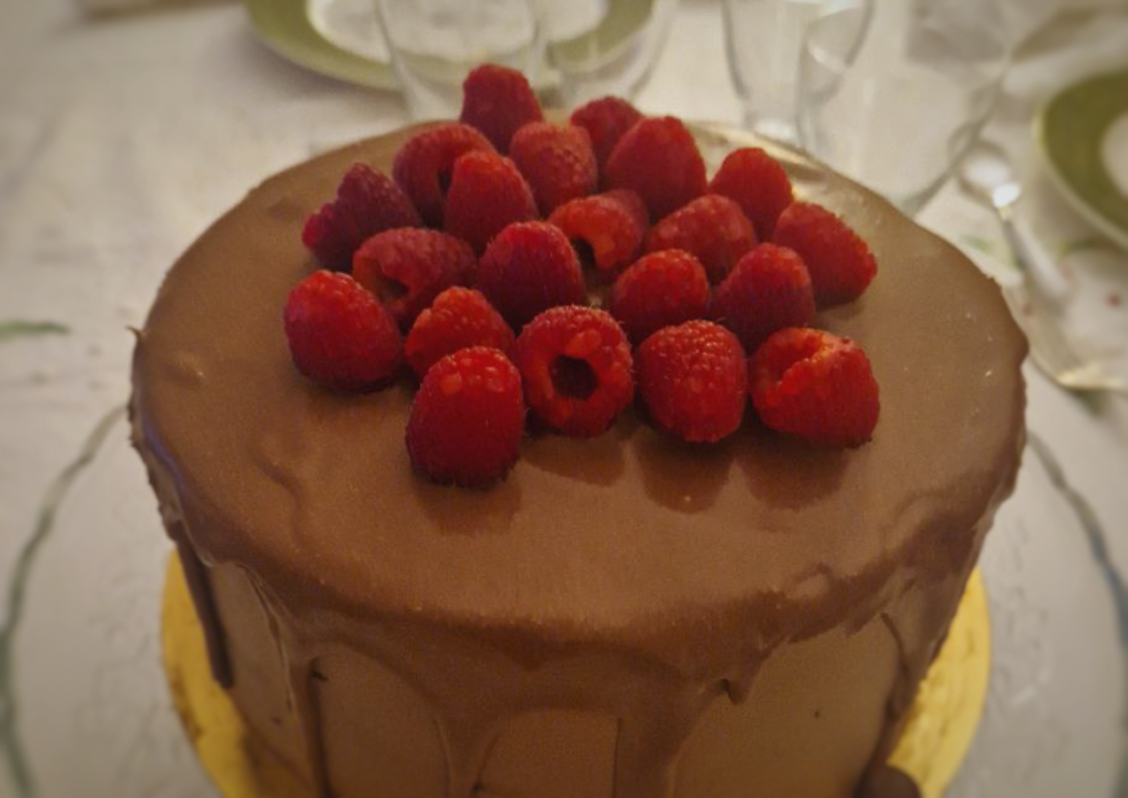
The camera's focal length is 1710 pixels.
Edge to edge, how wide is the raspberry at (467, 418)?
Looks like 0.7 inches.

